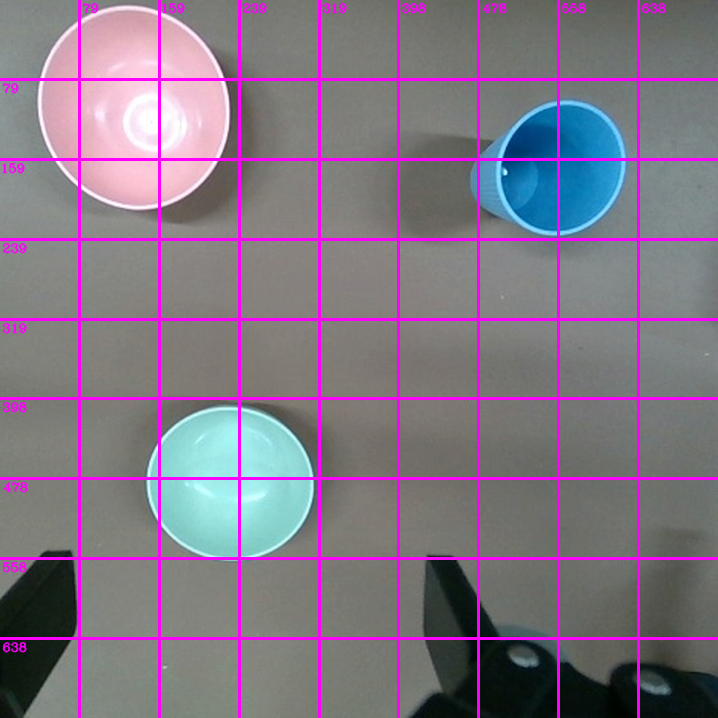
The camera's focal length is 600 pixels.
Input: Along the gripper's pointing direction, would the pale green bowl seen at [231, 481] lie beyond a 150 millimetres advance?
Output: Yes
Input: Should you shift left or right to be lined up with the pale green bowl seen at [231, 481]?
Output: Left
